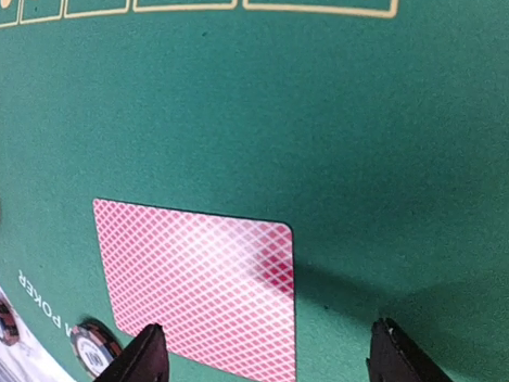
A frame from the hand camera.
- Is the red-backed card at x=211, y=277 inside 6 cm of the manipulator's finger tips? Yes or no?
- Yes
